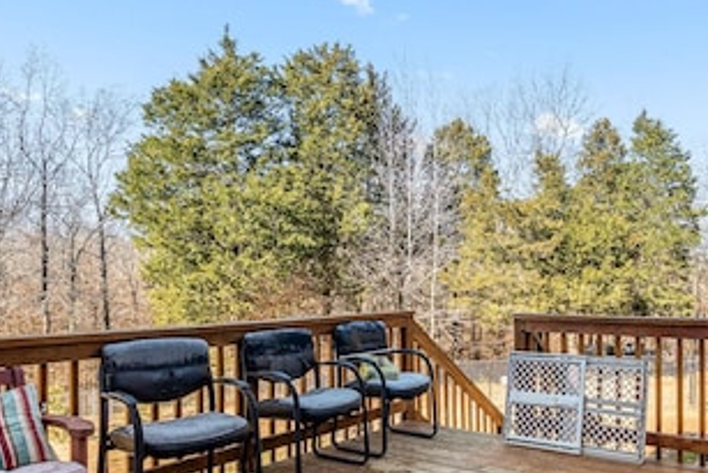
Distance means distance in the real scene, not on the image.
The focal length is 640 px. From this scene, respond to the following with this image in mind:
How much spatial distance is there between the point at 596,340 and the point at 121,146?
44.4 ft

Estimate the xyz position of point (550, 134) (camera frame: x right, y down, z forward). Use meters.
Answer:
(4.81, -2.44, 15.08)

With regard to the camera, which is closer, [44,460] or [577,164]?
[44,460]

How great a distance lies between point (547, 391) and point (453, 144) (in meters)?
12.4

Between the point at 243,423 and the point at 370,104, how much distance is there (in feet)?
45.8

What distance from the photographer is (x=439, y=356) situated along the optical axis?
5.21 meters

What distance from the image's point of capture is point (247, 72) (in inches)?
628

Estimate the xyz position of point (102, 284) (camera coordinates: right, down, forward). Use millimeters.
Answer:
(-5401, 1166, 15340)

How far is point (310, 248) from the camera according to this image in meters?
15.1

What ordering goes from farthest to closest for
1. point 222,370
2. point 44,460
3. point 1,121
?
point 1,121
point 222,370
point 44,460

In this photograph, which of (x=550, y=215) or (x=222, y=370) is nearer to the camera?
(x=222, y=370)

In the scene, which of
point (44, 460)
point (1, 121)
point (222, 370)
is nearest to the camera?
point (44, 460)

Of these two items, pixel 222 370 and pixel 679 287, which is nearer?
pixel 222 370

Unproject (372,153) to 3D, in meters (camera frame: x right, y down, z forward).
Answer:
(0.59, -2.00, 16.18)

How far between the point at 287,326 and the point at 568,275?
12.3m

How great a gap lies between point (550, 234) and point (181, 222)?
8.52 meters

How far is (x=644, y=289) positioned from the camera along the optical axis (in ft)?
49.2

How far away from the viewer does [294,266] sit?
1522 centimetres

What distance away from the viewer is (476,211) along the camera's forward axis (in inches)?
608

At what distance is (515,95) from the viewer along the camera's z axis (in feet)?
50.7

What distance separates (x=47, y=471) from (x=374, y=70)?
14.8 meters

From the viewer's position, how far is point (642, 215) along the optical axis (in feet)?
51.2

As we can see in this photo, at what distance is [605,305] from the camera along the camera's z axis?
14745 millimetres
